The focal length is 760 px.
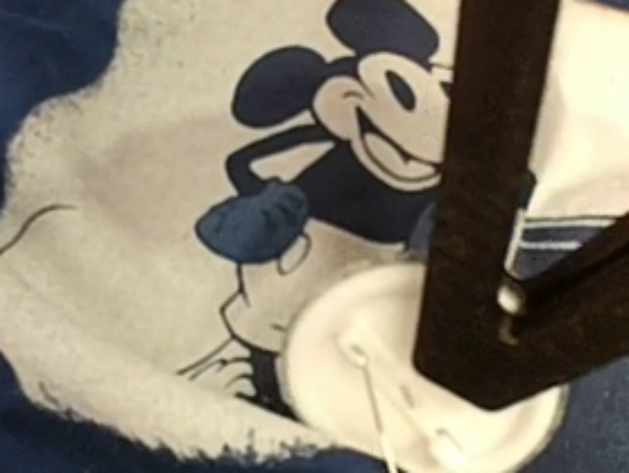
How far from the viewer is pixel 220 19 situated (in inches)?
7.72

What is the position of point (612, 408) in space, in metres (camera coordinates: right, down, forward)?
(0.056, 0.032, 0.134)

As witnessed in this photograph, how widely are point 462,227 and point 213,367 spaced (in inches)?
2.66

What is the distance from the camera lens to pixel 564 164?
6.67 inches

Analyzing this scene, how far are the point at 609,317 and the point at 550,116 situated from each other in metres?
0.102

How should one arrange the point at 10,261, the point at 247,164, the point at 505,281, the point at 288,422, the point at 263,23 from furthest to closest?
1. the point at 263,23
2. the point at 247,164
3. the point at 10,261
4. the point at 288,422
5. the point at 505,281

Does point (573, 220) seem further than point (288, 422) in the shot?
Yes

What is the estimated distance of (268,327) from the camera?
0.462 feet

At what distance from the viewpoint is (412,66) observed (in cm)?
18.1

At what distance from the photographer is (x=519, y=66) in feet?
0.225

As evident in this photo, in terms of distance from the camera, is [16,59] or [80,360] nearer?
[80,360]

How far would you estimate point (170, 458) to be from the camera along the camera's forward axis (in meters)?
0.123

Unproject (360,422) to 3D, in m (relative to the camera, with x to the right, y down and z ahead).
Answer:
(0.007, 0.028, 0.113)

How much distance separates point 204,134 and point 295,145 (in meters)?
0.024

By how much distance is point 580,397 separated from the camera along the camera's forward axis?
0.446ft

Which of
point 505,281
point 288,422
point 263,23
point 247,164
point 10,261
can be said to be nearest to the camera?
point 505,281

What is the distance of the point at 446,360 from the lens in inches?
3.97

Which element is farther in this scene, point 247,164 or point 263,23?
point 263,23

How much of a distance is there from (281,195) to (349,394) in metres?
0.055

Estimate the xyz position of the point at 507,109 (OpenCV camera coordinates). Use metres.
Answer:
(0.019, -0.013, 0.074)

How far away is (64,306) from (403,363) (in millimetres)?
67

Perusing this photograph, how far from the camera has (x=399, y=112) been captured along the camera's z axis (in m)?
0.170

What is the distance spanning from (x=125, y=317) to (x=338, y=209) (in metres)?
0.047
